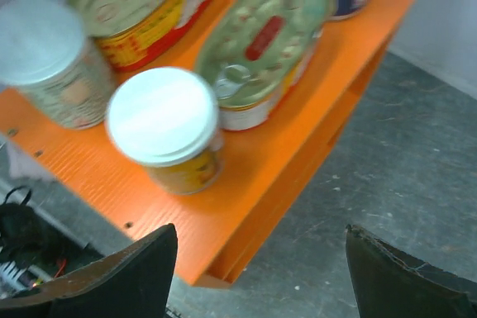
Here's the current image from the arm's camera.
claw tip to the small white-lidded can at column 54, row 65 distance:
18.1 centimetres
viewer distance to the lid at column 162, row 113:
19.6 centimetres
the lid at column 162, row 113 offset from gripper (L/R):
left: 6.0 centimetres
